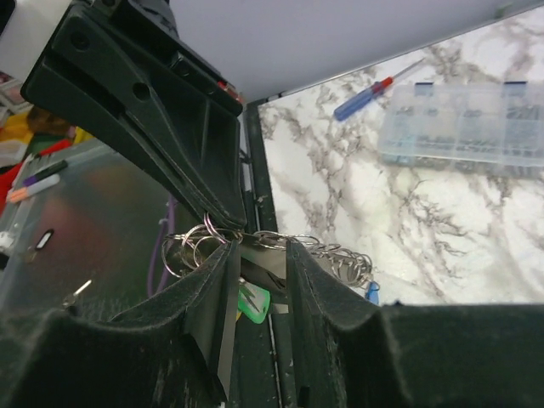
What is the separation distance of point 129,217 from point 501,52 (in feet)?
2.32

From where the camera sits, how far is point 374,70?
0.63m

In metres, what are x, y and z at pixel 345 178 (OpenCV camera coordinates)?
(0.107, -0.042, 0.505)

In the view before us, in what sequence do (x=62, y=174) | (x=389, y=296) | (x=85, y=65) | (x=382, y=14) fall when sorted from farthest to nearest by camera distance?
(x=62, y=174) → (x=382, y=14) → (x=389, y=296) → (x=85, y=65)

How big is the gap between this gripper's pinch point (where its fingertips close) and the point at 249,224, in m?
0.36

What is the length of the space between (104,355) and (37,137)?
2.43 m

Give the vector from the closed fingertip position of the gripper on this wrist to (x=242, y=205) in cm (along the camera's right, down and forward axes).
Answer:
(-1.1, -2.0, 2.7)

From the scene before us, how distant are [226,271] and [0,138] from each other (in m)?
2.44

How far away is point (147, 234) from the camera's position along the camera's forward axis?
1.855 feet

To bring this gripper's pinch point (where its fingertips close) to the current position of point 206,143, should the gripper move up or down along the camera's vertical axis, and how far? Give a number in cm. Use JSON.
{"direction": "up", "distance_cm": 5.4}

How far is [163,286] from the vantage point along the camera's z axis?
492 millimetres

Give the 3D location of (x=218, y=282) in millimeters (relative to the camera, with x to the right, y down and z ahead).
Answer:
(-17, 23, 99)

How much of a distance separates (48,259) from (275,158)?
1.500 feet

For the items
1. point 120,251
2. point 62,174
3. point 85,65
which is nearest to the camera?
point 85,65

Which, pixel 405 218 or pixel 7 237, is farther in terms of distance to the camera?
pixel 7 237

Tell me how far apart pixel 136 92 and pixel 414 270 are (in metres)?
0.35

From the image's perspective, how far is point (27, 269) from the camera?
61.3 cm

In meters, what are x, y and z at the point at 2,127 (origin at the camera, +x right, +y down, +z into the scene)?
(-1.616, -0.467, 1.958)

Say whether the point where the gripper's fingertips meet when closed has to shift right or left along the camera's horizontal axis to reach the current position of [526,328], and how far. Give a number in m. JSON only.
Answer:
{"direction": "right", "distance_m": 0.030}

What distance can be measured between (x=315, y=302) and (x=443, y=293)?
349 mm

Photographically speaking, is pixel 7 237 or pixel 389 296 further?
pixel 7 237

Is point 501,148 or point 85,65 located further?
point 501,148

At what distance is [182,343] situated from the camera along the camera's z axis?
6.2 centimetres

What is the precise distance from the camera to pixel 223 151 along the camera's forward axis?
19.8 cm

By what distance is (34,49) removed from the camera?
156mm

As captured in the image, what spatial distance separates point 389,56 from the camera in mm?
695

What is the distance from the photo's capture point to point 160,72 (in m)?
0.18
